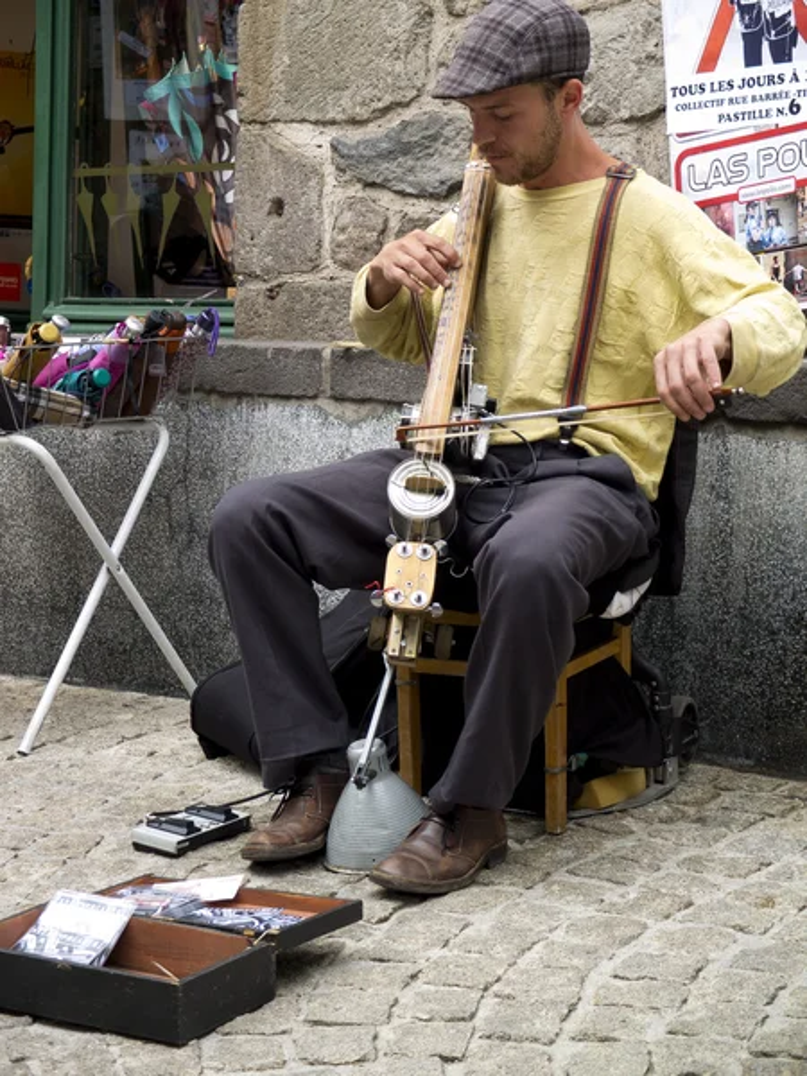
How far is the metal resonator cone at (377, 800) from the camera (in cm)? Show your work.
Opposite edges: (382, 740), (349, 873)
True span ≈ 26.0 cm
Span in the image = √((382 − 349)² + (873 − 740)²) = 137 px
Focal length ≈ 1930 px
Depth = focal length × true span / span in the image = 1930 × 26.0 / 137 = 366.3 cm
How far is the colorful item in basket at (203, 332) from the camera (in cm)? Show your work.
Opposite edges: (216, 309), (207, 352)
True span ≈ 11.0 cm
Span in the image = √((216 − 207)² + (352 − 309)²) = 44 px
Depth = focal length × true span / span in the image = 1930 × 11.0 / 44 = 482.5 cm
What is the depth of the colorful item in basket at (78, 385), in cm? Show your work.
Opposite edges: (63, 375), (104, 393)
True span ≈ 10.8 cm
Span in the image = √((104 − 63)² + (393 − 375)²) = 45 px
Depth = focal length × true span / span in the image = 1930 × 10.8 / 45 = 463.2 cm
